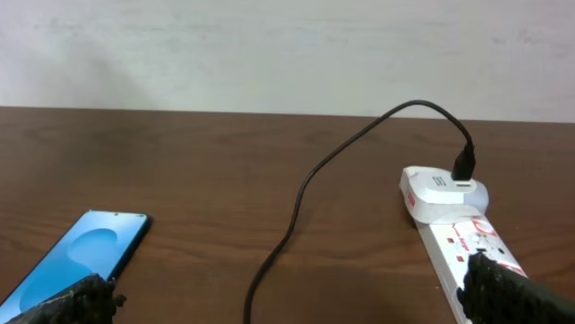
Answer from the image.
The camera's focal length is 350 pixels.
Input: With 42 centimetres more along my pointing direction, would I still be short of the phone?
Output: No.
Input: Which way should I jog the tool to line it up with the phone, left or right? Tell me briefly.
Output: The phone is positioned to the gripper's left.
